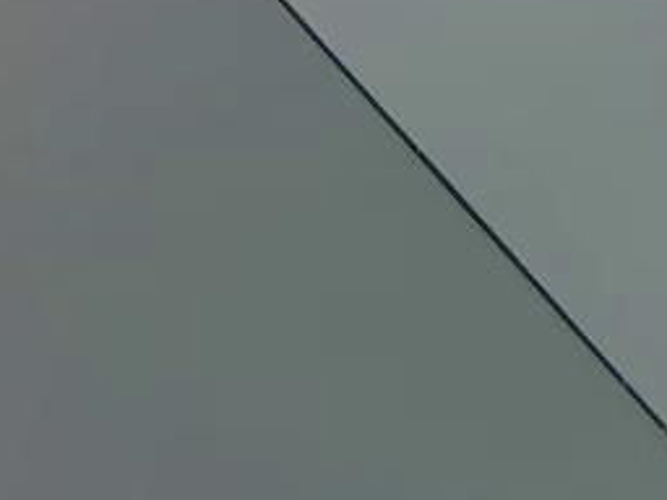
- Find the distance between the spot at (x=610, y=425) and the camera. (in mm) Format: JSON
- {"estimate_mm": 764}
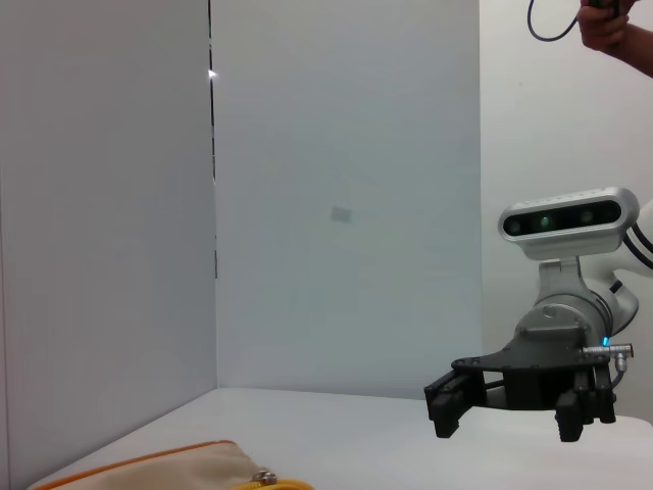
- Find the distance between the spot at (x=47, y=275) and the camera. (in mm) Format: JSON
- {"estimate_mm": 613}
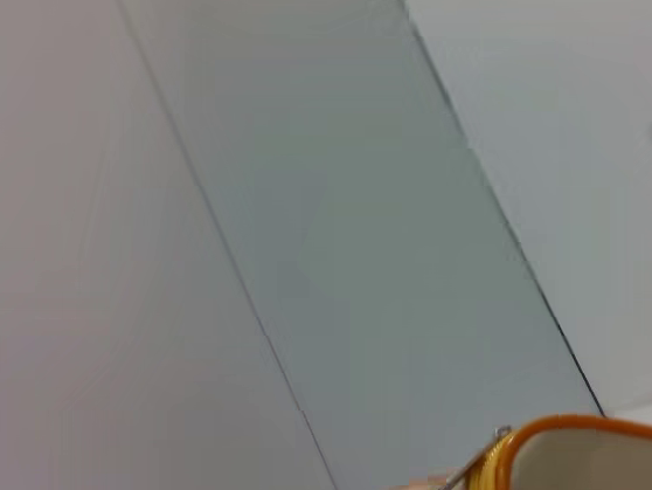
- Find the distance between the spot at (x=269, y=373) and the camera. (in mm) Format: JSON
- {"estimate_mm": 528}
